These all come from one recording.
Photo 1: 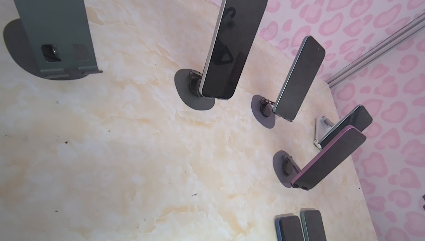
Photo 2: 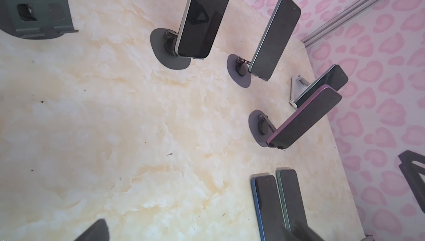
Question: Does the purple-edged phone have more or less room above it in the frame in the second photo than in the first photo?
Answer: less

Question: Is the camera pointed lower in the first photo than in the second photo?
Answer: no

